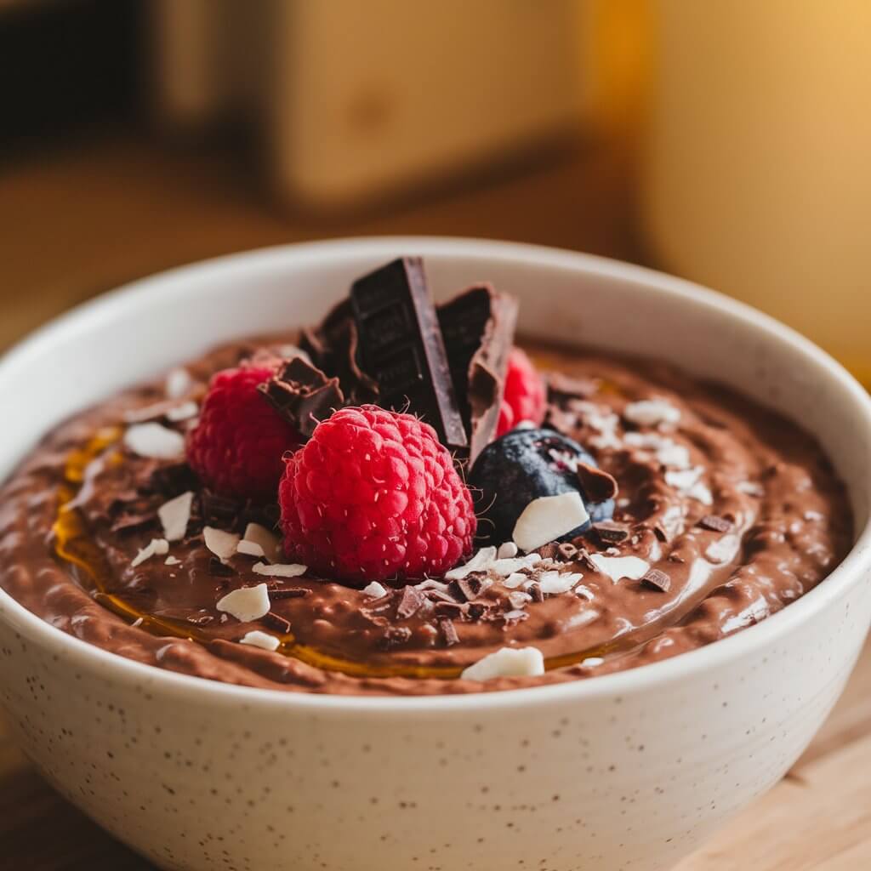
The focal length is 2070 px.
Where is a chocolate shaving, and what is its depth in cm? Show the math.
Position in the image: (478, 357)
Opposite edges: (471, 463), (478, 286)
Size in the image = sqrt((478 - 471)^2 + (463 - 286)^2) = 177 px
True size ≈ 2.2 cm
Depth = focal length * true size / size in the image = 2070 * 2.2 / 177 = 25.7 cm
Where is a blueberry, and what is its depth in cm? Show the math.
Position in the image: (528, 480)
Opposite edges: (475, 492), (594, 464)
Size in the image = sqrt((594 - 475)^2 + (492 - 464)^2) = 122 px
True size ≈ 1.4 cm
Depth = focal length * true size / size in the image = 2070 * 1.4 / 122 = 23.8 cm
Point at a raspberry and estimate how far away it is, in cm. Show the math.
Position in the image: (374, 499)
Opposite edges: (284, 476), (475, 525)
Size in the image = sqrt((475 - 284)^2 + (525 - 476)^2) = 197 px
True size ≈ 2.2 cm
Depth = focal length * true size / size in the image = 2070 * 2.2 / 197 = 23.1 cm
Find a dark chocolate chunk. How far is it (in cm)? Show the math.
Position in the image: (404, 346)
Opposite edges: (374, 270), (442, 443)
Size in the image = sqrt((442 - 374)^2 + (443 - 270)^2) = 186 px
True size ≈ 2.2 cm
Depth = focal length * true size / size in the image = 2070 * 2.2 / 186 = 24.5 cm
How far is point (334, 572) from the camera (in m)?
0.229
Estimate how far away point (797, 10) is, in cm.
32.5
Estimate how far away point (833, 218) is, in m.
0.335
